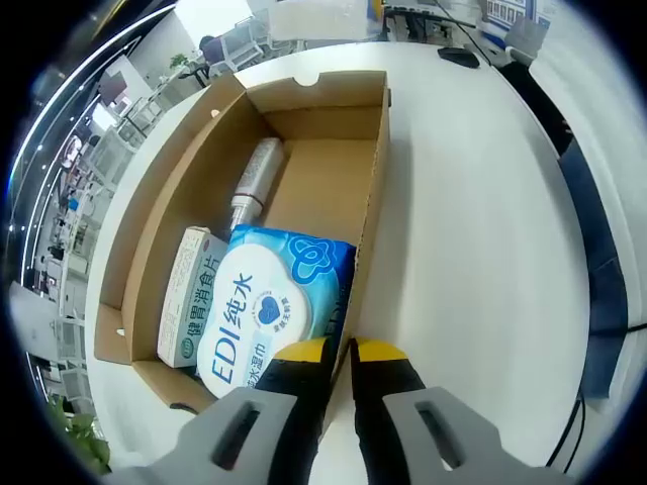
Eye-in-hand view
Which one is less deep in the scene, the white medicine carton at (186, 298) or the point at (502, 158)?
The white medicine carton at (186, 298).

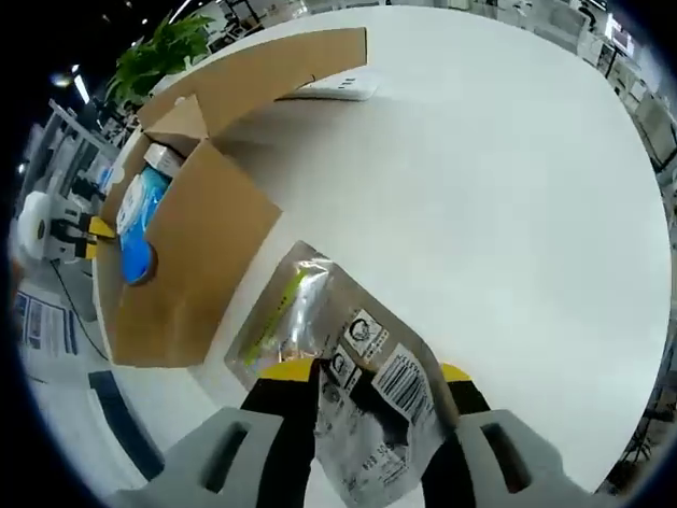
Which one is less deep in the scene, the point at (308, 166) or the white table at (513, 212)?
The white table at (513, 212).

